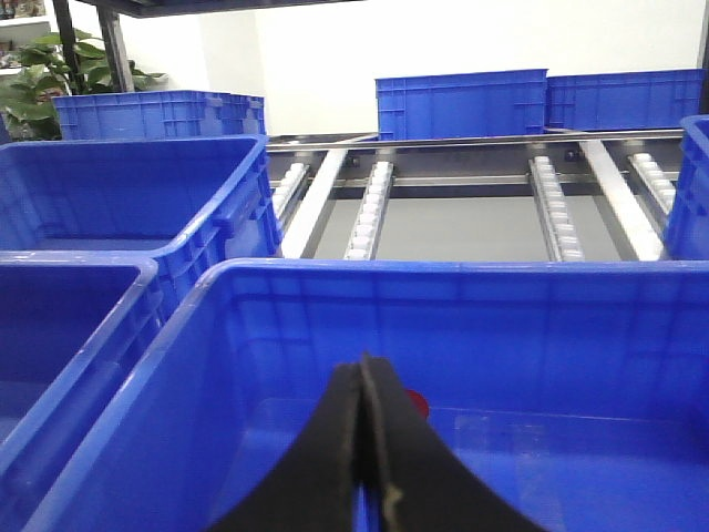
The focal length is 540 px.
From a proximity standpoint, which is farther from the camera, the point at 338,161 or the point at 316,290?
the point at 338,161

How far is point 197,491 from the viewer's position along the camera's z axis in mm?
423

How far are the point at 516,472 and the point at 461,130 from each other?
104.9 centimetres

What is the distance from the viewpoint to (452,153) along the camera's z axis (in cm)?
103.8

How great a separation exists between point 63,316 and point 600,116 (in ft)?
4.837

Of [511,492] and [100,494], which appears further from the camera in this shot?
[511,492]

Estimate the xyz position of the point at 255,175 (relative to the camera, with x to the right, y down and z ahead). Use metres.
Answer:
(-0.131, -0.100, 0.690)

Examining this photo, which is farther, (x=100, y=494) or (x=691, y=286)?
(x=691, y=286)

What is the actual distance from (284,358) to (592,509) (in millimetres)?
281

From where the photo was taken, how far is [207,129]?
156.1 cm

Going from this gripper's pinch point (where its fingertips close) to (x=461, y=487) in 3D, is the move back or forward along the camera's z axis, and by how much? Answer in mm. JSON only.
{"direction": "back", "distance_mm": 47}

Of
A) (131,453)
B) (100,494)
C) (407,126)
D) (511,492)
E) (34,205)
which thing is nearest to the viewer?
(100,494)

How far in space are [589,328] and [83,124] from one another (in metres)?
1.532

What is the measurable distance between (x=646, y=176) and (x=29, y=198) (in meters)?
0.982

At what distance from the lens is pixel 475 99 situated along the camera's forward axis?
4.369 ft

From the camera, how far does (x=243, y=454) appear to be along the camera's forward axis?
0.488 meters

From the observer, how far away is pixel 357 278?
0.447 metres

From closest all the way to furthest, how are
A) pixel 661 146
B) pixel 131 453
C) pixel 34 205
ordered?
pixel 131 453 < pixel 34 205 < pixel 661 146

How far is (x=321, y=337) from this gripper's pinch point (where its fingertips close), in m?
0.375

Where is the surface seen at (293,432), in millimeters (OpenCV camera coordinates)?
(-61, 165, 503)

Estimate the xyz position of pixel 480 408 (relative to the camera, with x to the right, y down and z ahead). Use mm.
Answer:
(111, 141, 499)

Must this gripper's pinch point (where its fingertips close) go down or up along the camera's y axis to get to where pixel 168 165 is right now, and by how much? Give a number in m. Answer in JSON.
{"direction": "up", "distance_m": 0.159}

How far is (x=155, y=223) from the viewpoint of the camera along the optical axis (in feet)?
2.766

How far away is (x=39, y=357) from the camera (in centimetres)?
56.8

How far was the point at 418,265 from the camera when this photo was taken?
437mm

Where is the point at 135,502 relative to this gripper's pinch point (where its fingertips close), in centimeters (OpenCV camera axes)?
(-14.0, 12.3, 22.5)

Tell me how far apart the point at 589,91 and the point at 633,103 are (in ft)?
0.401
